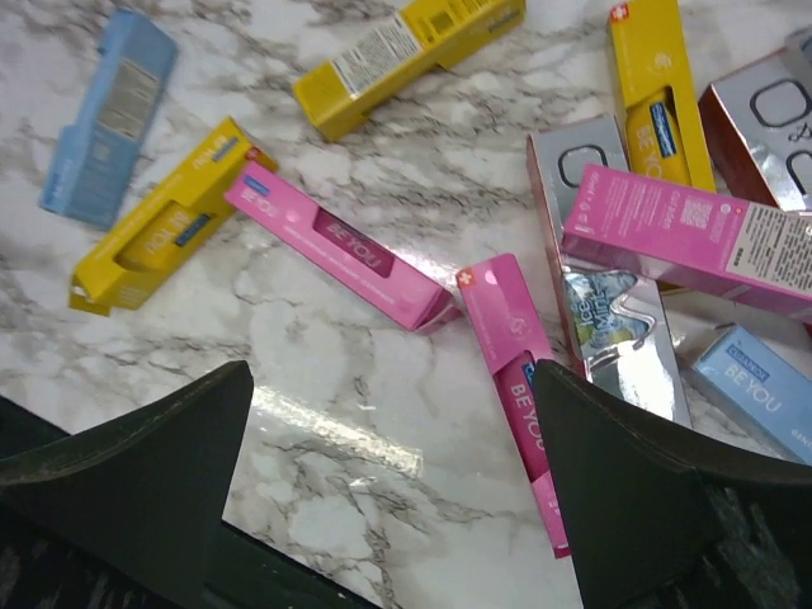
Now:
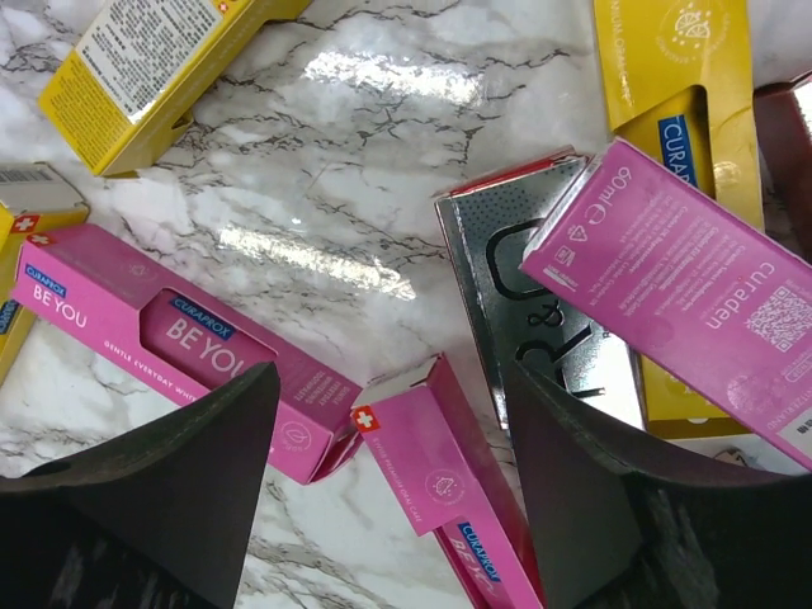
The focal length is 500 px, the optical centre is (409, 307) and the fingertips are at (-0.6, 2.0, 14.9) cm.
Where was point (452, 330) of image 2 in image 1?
[518, 248]
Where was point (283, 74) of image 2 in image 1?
[433, 97]
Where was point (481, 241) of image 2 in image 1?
[555, 156]
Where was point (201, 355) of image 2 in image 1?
[348, 244]
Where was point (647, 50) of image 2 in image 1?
[642, 70]
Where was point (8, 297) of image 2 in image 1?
[204, 209]
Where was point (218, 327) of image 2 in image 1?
[358, 235]
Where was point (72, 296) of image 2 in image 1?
[272, 195]
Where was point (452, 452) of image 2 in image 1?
[524, 300]
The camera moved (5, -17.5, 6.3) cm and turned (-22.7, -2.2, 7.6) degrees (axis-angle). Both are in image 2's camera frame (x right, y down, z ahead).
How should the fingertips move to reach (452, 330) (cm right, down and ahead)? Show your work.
Same point in image 1: (518, 248)
Lens distortion: small
Corrected for the turn = (518, 248) rotated by (22.7, 2.2, -7.6) degrees = (531, 5)
Shift in y = 5 - 330 = -325 px
Pixels from centre = 5 - 307 = -302 px
Depth = (focal length × move down - pixels from centre × move ahead) / shift = (500 × (-17.5) - (-302) × 6.3) / (-325) = (-8750 - (-1902.6)) / (-325) = -6847.4 / (-325) = 21.1 cm
Right of the camera = (x - centre x) × depth / focal length = (452 - 409) × 21.1 / 500 = 1.8 cm
Down from the camera = (y - centre y) × depth / focal length = (330 - 307) × 21.1 / 500 = 1.0 cm
From the fingertips = (right, down, depth) - fingertips = (1.8, 1.0, 21.1) - (-0.6, 2.0, 14.9) = (2.4, -1.0, 6.2) cm
Would the fingertips close on that exact spot? no
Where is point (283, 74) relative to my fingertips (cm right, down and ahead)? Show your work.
Same point in image 1: (433, 97)
Lens distortion: small
Corrected for the turn = (433, 97) rotated by (22.7, 2.2, -7.6) degrees = (410, -205)
Shift in y = -205 - 74 = -279 px
Pixels from centre = -205 - 307 = -512 px
Depth = (focal length × move down - pixels from centre × move ahead) / shift = (500 × (-17.5) - (-512) × 6.3) / (-279) = (-8750 - (-3225.6)) / (-279) = -5524.4 / (-279) = 19.8 cm
Right of the camera = (x - centre x) × depth / focal length = (283 - 409) × 19.8 / 500 = -5.0 cm
Down from the camera = (y - centre y) × depth / focal length = (74 - 307) × 19.8 / 500 = -9.2 cm
From the fingertips = (right, down, depth) - fingertips = (-5.0, -9.2, 19.8) - (-0.6, 2.0, 14.9) = (-4.4, -11.2, 4.9) cm
Would the fingertips close on that exact spot? no
